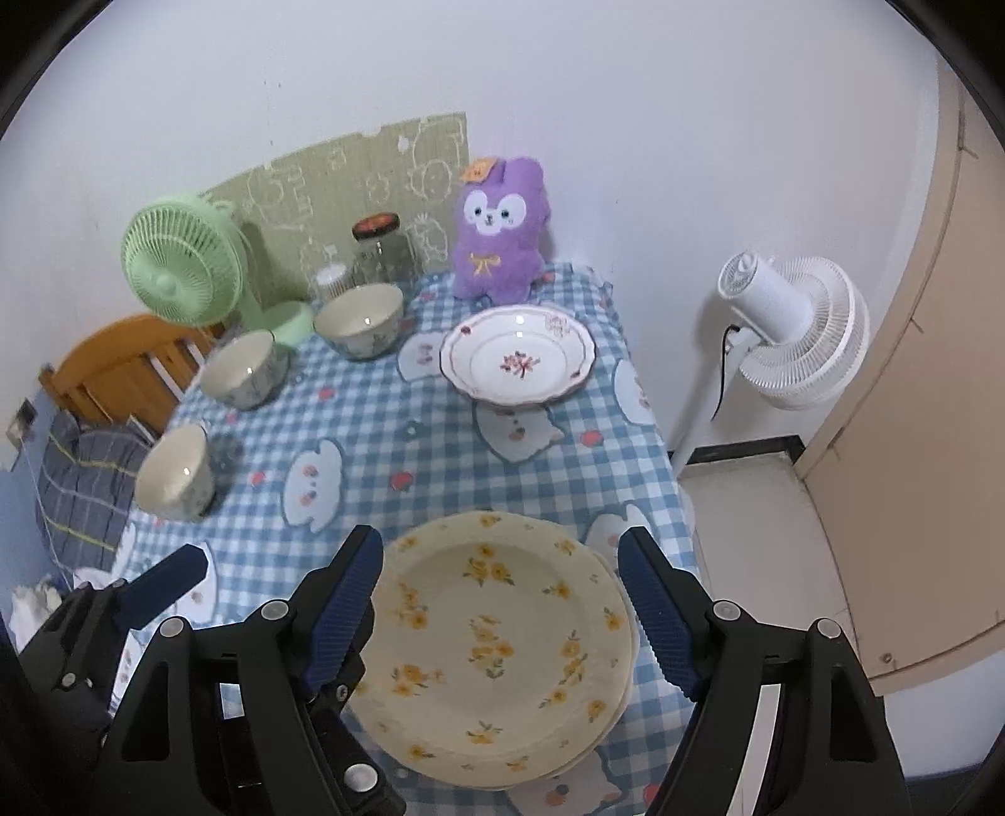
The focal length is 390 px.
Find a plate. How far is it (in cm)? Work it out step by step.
Pixel: (507, 355)
Edges: (441, 364), (594, 348)
Apparent span = sqrt((594 - 441)**2 + (364 - 348)**2) = 154 px
True span ~ 17.3 cm
Distance = focal length * true span / apparent span = 390 * 17.3 / 154 = 43.8 cm
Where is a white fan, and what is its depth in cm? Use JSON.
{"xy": [801, 346], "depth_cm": 46.6}
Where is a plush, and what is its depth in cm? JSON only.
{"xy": [504, 211], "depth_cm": 45.7}
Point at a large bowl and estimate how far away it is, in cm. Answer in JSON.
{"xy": [371, 329], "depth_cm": 42.4}
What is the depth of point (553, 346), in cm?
46.1
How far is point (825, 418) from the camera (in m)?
0.926
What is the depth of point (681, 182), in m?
0.487
